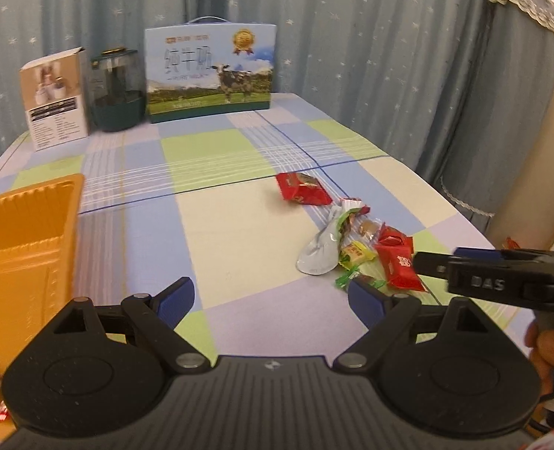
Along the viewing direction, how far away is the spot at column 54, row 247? approx. 25 centimeters
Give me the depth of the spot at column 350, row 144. approx. 50 centimeters
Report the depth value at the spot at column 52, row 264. approx. 23 centimeters
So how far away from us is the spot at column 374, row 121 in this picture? approx. 109 centimeters
